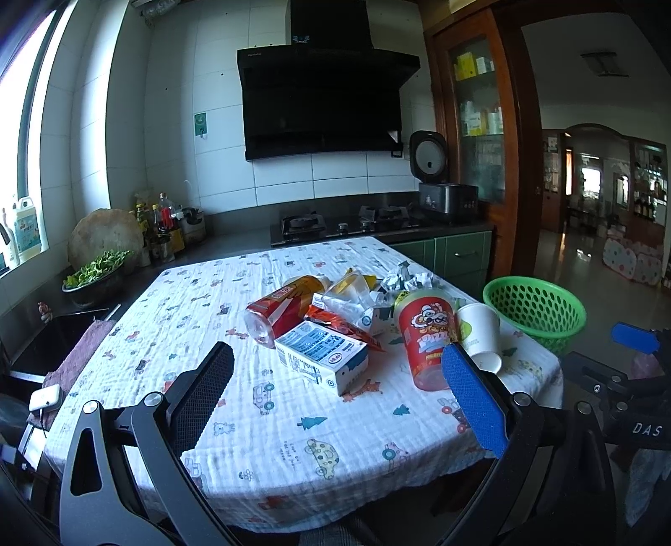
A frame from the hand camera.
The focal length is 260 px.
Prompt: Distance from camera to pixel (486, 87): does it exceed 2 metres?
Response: No

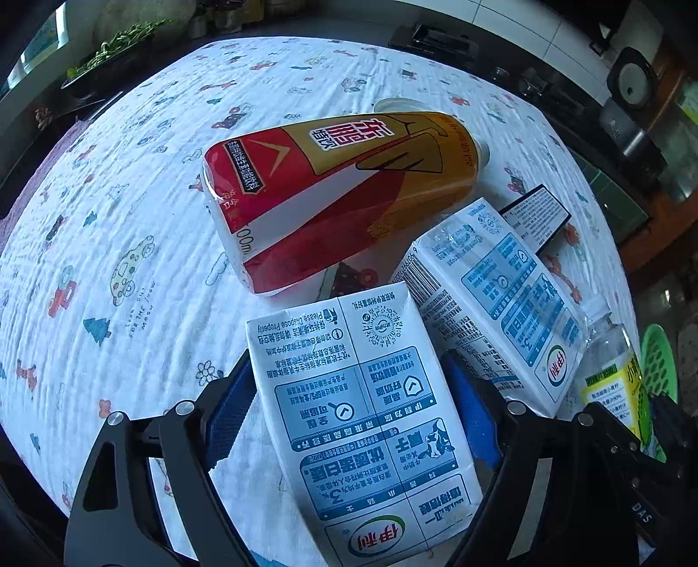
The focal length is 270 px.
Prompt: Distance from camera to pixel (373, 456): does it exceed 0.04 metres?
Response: Yes

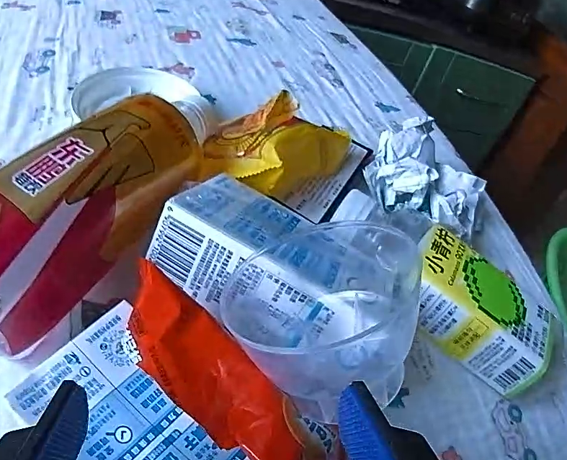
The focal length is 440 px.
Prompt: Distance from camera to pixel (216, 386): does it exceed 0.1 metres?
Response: Yes

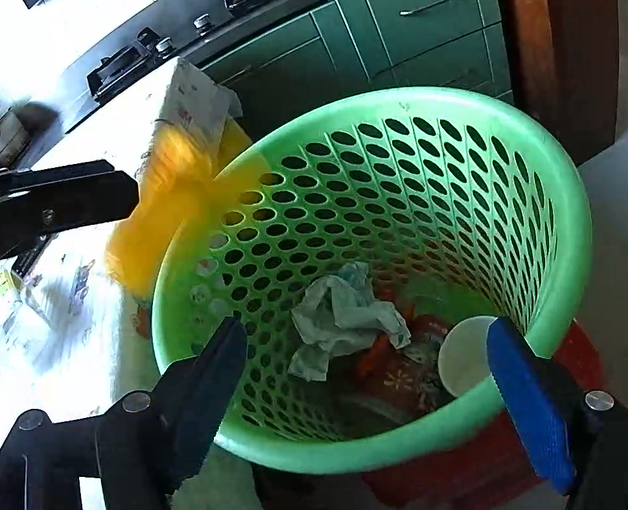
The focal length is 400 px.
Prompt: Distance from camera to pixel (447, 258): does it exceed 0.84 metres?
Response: No

